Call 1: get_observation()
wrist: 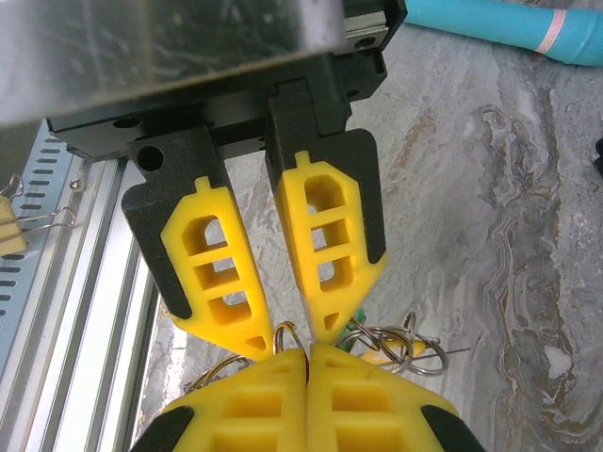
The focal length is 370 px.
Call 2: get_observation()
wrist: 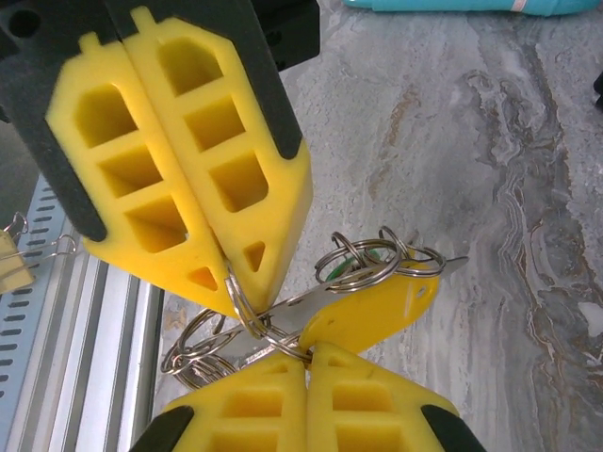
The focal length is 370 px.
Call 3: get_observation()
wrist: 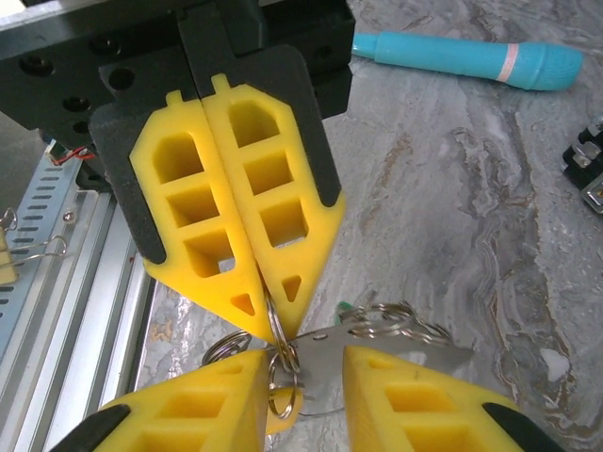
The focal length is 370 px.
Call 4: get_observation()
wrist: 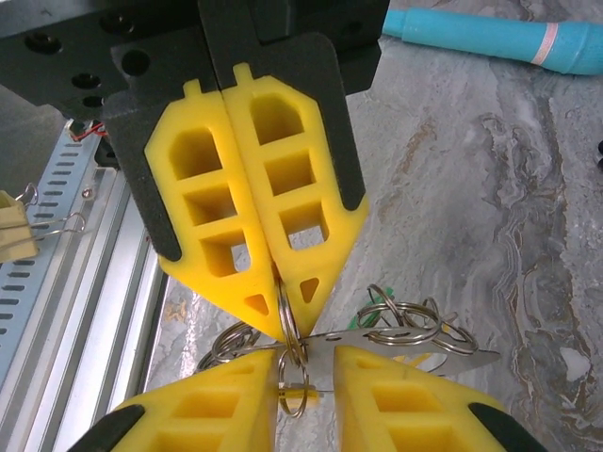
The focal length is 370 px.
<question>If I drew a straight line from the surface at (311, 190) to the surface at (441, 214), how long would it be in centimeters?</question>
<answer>24cm</answer>
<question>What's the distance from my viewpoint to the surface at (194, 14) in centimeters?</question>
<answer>8cm</answer>
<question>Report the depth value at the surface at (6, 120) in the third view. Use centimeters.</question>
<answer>38cm</answer>
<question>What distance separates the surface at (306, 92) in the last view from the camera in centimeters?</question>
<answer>8cm</answer>
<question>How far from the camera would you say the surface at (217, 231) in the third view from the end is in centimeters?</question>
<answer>8cm</answer>
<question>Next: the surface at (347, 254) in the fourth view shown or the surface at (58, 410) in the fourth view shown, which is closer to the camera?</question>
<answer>The surface at (347, 254) in the fourth view shown</answer>
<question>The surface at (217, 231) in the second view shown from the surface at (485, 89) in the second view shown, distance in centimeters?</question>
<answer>33cm</answer>
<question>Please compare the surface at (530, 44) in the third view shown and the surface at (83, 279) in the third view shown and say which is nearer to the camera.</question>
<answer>The surface at (83, 279) in the third view shown</answer>
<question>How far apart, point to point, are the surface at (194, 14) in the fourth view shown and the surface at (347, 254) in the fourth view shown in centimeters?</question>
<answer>6cm</answer>
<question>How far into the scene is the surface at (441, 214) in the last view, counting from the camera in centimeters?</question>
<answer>30cm</answer>
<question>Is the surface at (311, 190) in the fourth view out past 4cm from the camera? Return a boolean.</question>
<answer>True</answer>
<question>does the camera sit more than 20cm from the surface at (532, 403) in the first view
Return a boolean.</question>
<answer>True</answer>
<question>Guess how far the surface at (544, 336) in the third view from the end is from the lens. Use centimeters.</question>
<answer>23cm</answer>
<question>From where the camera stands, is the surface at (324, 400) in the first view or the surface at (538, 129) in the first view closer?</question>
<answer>The surface at (324, 400) in the first view</answer>
